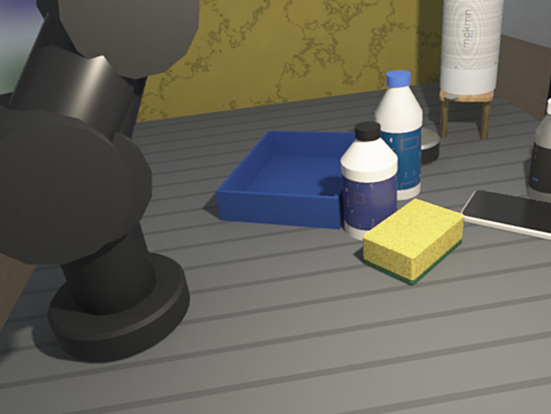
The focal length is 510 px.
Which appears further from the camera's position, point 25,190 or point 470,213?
point 470,213

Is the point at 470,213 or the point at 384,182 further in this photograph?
the point at 470,213

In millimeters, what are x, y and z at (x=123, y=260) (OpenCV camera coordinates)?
(-143, 51, 489)

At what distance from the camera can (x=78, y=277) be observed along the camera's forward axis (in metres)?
0.49

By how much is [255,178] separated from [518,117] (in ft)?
1.62

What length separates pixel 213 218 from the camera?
28.18 inches

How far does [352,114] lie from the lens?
3.310ft

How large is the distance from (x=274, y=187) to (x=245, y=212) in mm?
97

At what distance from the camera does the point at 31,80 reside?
387mm

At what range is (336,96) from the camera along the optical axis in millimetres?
1117

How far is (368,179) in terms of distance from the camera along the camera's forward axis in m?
0.58

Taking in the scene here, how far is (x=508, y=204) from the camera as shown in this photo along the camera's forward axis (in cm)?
64.0

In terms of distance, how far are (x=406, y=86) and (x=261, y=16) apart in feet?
1.75

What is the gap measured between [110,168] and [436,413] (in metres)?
0.32

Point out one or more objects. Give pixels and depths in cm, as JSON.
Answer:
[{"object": "bottle", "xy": [402, 131], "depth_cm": 64.9}, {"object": "phone", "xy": [537, 218], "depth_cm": 60.4}, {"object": "sponge", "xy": [412, 241], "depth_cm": 54.3}]

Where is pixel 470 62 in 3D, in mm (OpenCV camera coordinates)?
(300, -222, 769)

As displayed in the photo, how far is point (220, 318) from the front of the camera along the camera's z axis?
53.4 cm

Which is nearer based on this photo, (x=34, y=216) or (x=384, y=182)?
(x=34, y=216)
